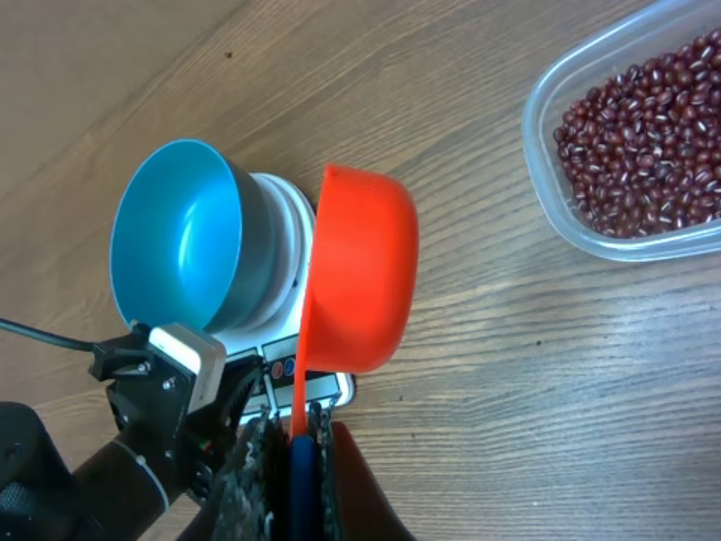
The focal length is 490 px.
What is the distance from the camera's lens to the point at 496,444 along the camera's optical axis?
1.088ft

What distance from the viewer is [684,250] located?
23.8cm

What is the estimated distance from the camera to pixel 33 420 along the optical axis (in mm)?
216

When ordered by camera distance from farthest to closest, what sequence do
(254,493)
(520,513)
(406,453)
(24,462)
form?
(406,453), (520,513), (24,462), (254,493)

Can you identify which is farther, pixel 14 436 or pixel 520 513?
pixel 520 513

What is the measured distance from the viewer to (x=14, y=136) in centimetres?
64.7

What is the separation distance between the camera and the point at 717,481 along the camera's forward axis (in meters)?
0.27

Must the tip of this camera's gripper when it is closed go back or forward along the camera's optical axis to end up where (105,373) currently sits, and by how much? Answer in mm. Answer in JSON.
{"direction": "forward", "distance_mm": 159}

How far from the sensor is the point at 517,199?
344 mm

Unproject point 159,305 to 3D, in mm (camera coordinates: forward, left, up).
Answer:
(424, 181, -32)

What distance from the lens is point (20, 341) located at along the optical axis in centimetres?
70.1

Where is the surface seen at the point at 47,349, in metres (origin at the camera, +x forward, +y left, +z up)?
(0.654, 0.447, -0.113)

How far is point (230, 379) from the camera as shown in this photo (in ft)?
1.11

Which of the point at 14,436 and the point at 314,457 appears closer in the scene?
the point at 314,457

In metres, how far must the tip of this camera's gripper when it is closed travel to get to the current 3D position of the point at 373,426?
0.30

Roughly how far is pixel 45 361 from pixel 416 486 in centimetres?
57.2

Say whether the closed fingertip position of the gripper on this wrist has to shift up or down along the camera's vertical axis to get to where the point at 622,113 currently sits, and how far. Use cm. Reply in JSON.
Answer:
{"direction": "up", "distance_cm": 12.0}

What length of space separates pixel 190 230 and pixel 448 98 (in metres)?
0.26

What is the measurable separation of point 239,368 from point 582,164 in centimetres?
26.0

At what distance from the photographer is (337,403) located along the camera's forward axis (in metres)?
0.38

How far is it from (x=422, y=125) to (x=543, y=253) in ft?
0.45

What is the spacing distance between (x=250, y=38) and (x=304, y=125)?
140 mm

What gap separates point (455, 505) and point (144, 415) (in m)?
0.21

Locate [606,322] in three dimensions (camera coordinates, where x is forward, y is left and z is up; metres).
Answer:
(0.308, -0.147, -0.031)

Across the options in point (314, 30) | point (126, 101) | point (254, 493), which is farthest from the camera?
point (126, 101)

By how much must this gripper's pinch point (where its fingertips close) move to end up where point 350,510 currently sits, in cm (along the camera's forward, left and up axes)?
(-3.4, -0.8, 0.5)

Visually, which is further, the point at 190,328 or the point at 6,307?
the point at 6,307
